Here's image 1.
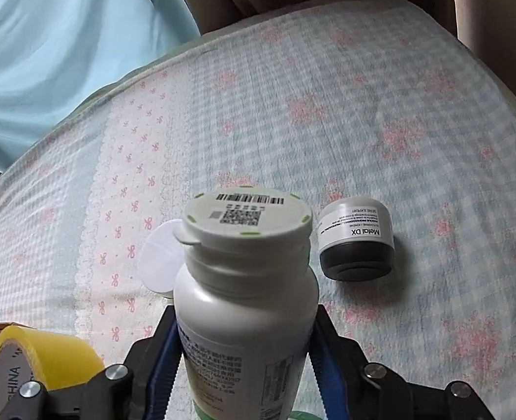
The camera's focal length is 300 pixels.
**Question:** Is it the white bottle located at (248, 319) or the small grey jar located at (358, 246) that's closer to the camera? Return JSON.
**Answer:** {"value": "white bottle"}

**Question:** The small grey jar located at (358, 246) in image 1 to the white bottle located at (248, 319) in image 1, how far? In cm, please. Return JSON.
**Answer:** {"value_cm": 12.0}

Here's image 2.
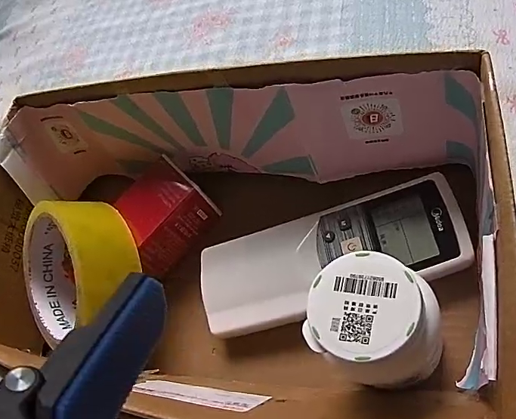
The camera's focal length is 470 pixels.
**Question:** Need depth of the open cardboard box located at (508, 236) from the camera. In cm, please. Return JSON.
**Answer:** {"value_cm": 14.1}

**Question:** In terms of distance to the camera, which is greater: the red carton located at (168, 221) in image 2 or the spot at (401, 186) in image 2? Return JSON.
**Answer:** {"value": "red carton located at (168, 221) in image 2"}

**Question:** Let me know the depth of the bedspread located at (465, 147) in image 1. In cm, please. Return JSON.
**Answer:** {"value_cm": 22.7}

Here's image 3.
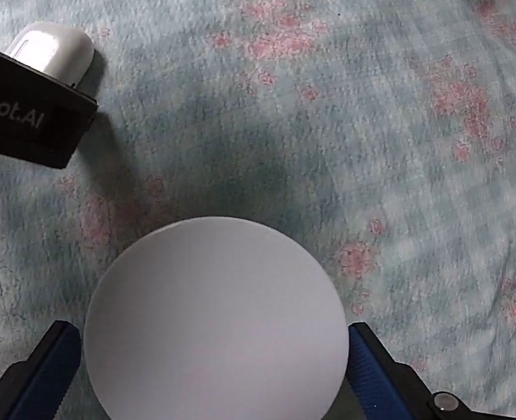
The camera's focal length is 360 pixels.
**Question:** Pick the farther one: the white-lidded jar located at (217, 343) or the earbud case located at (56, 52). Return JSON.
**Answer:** {"value": "earbud case"}

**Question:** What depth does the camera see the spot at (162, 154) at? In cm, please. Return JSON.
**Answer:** {"value_cm": 13.2}

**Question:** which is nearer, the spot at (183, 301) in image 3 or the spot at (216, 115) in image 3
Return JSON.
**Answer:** {"value": "spot at (183, 301) in image 3"}

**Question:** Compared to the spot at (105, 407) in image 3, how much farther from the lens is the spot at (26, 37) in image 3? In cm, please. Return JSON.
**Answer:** {"value_cm": 3.9}

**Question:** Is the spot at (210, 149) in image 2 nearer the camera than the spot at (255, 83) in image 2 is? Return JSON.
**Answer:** {"value": false}

